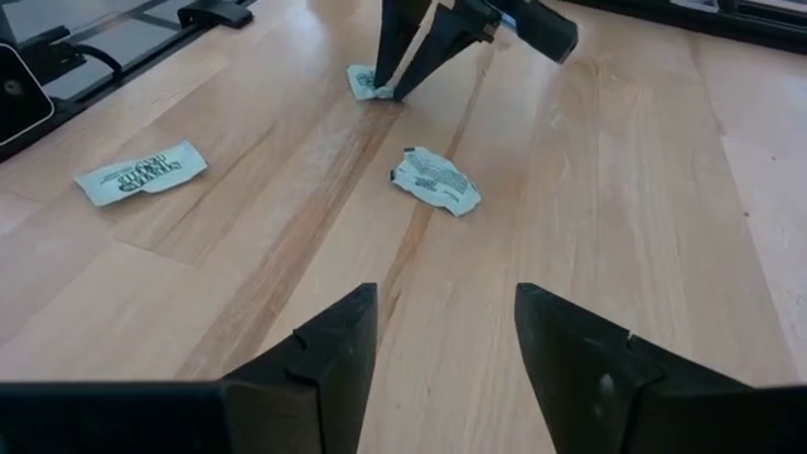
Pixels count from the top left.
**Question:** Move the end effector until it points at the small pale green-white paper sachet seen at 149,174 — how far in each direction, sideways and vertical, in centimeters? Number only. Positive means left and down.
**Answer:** (15.2, -0.6)

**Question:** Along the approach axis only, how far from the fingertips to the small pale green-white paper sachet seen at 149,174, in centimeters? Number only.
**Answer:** 12.3

